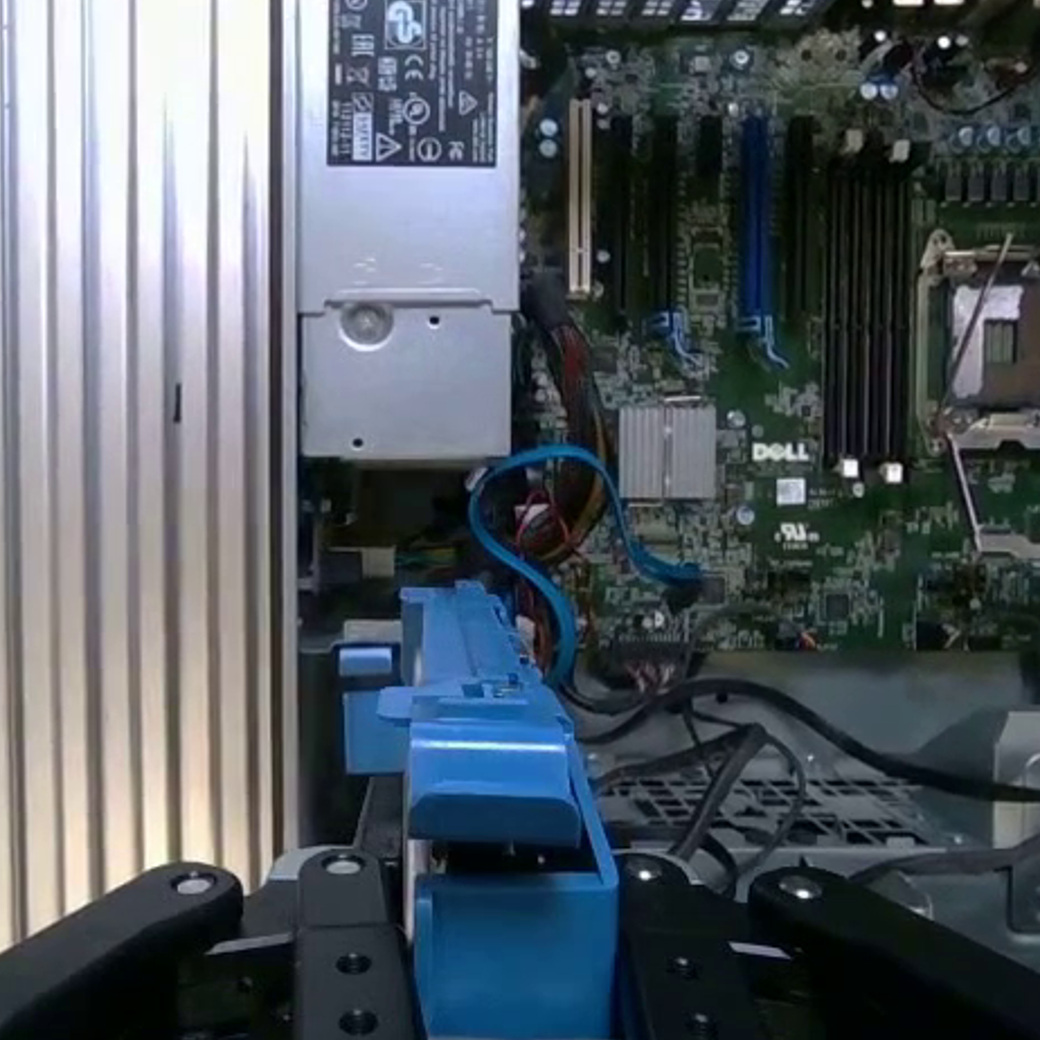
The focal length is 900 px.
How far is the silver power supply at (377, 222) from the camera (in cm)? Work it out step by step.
Actual size ~ 6.4 cm
Endpoints: (300, 222), (516, 222)
Apparent size = 516 - 300 = 216 px
Distance from the camera = focal length * actual size / apparent size = 900 * 6.4 / 216 = 26.7 cm
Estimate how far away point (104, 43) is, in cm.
42.1
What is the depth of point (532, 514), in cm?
37.1
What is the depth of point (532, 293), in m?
0.350
